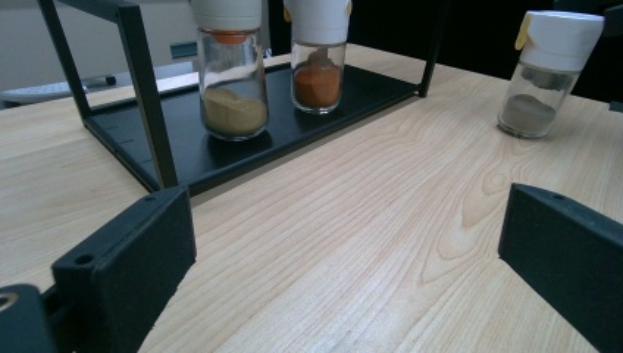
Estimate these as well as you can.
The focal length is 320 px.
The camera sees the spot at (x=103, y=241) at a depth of 65 millimetres.
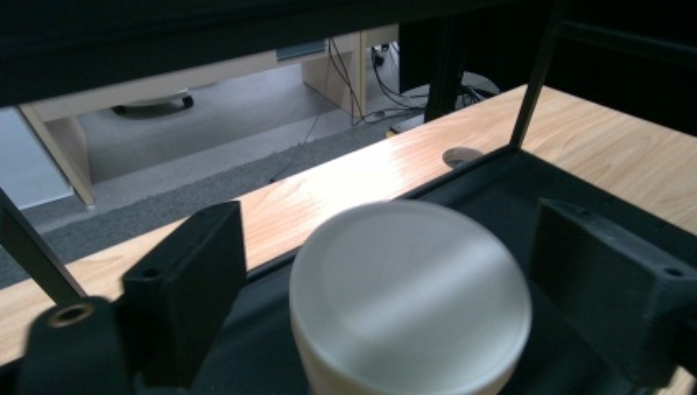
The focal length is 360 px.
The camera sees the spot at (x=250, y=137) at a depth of 1750 millimetres.
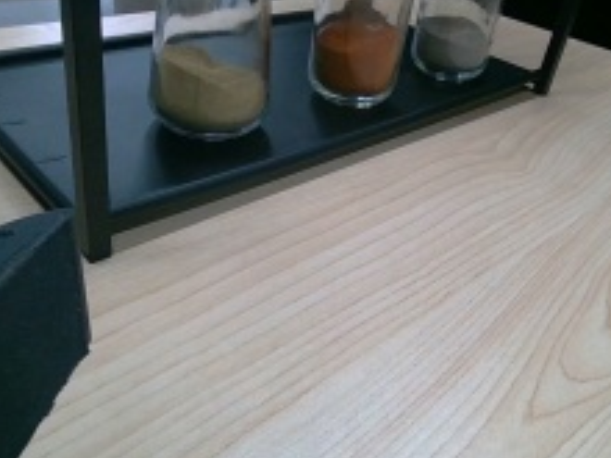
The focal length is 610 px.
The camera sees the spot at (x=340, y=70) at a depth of 400 millimetres.
